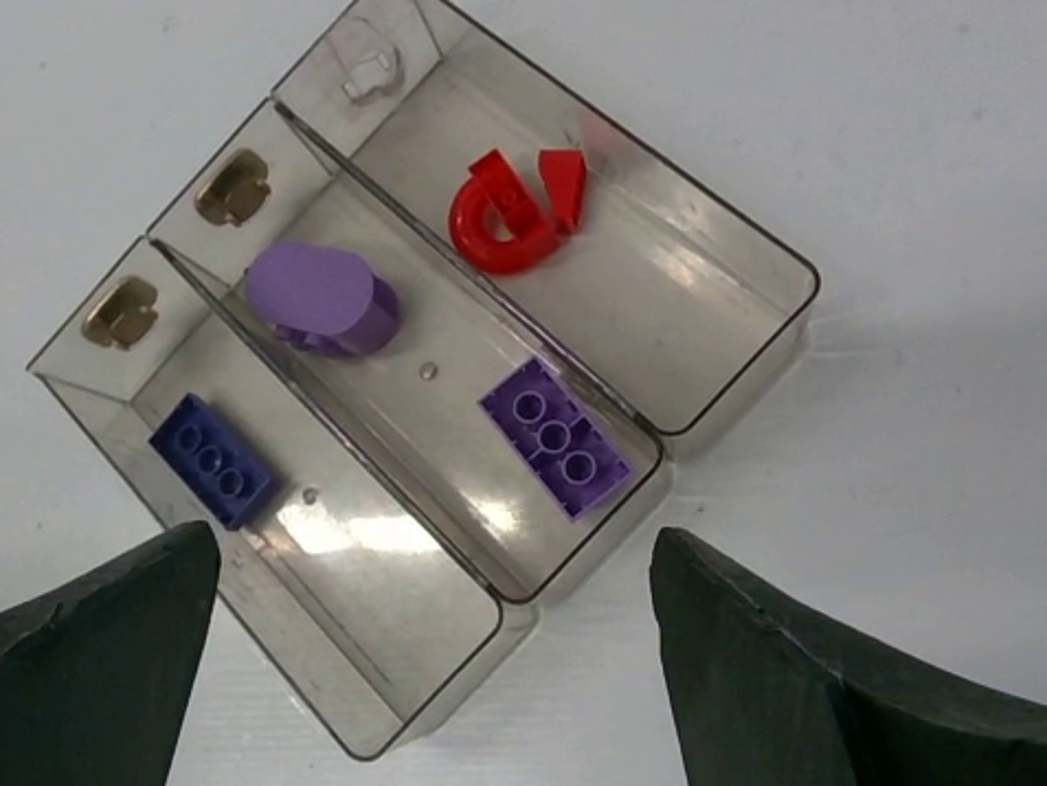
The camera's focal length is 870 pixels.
(1) Looking from the camera, where would a wedge on the small blue brick at 196,442 stop it from drifting sideways into the dark purple lego at 547,427, right or left?
Solution: Right.
(2) From the camera's view, which side of the dark purple lego at 547,427 faces away from the small blue brick at 196,442, right or left, so a sideways reach there won't hit the small blue brick at 196,442?
Solution: Right.
